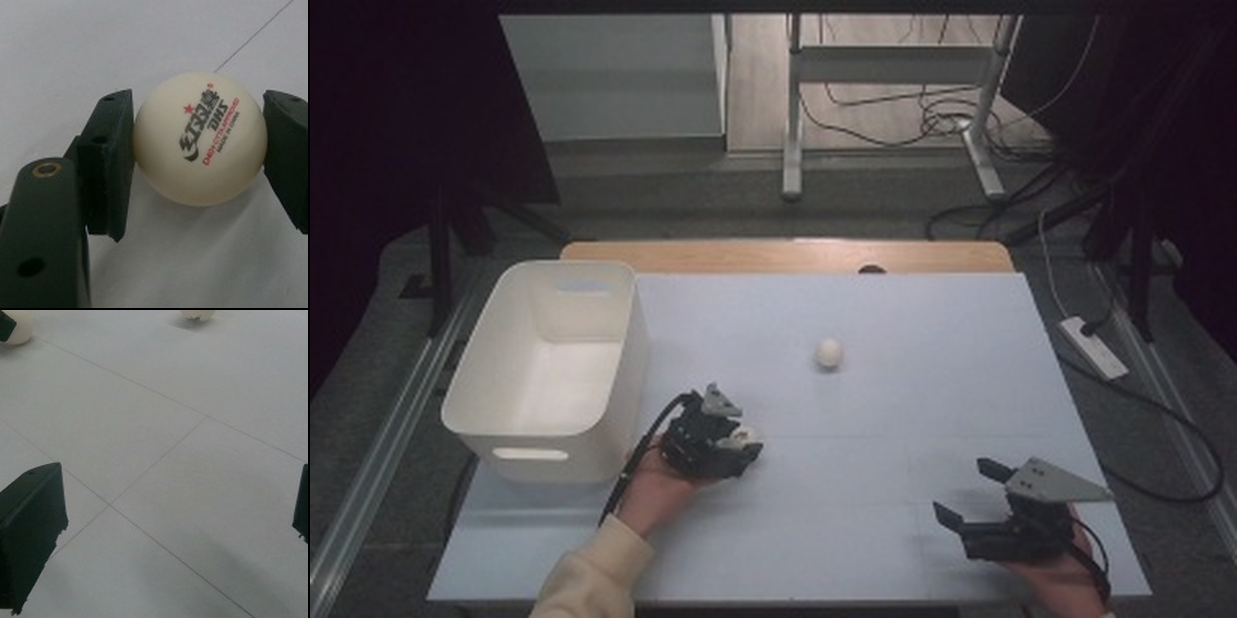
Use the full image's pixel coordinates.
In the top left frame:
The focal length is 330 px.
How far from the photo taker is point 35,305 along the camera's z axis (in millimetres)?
48

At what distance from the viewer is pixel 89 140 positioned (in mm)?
80

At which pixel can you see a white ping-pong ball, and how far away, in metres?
(200, 140), 0.090 metres

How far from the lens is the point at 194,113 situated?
0.091 meters

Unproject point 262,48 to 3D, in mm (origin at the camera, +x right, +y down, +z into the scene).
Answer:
(45, -43, 130)

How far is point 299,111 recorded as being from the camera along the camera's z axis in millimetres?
89

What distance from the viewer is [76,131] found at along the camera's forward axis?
0.118 m

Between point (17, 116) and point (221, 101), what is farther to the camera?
point (17, 116)

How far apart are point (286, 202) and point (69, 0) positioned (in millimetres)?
115

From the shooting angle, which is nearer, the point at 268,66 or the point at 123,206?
the point at 123,206

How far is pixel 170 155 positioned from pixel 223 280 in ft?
0.149

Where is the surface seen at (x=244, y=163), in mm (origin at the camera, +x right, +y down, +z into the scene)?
(26, 3, 92)

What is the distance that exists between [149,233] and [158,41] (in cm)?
7.5

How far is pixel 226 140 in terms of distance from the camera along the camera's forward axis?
90 mm

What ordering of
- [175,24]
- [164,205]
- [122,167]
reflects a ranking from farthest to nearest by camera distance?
[175,24] > [164,205] > [122,167]

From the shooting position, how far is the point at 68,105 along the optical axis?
0.399 feet

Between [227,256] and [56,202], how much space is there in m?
0.063

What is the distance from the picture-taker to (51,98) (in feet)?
0.402
